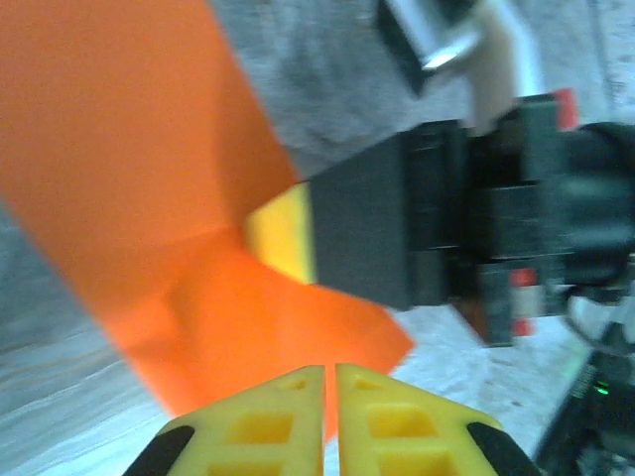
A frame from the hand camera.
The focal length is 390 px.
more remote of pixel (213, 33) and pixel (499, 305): Pixel (213, 33)
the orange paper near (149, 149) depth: 5.5 inches
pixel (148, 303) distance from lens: 5.5 inches
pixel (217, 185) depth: 6.1 inches
